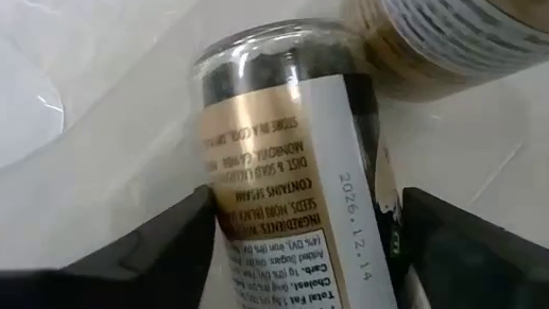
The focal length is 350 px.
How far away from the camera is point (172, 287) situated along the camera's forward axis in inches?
2.79

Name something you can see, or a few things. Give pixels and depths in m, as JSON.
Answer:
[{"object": "wide spice jar", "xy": [295, 153], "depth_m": 0.088}]

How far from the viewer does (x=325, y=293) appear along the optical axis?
0.09 m

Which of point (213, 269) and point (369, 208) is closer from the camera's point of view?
point (369, 208)

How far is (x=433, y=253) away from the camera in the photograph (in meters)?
0.09

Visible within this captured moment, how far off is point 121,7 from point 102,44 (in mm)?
17

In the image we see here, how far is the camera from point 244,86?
0.300 feet

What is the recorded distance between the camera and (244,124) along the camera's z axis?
92 millimetres

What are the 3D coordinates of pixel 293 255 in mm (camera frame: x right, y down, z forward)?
(5, 26, 88)

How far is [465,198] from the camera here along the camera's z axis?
15.7cm

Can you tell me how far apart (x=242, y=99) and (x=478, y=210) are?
129 millimetres

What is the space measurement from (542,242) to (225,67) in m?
0.17

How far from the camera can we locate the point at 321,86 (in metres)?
0.09

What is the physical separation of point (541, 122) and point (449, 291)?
0.13m

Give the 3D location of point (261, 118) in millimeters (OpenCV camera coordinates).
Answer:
(-3, -10, 90)

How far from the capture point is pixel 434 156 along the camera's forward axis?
0.510ft

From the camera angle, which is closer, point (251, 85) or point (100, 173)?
point (251, 85)
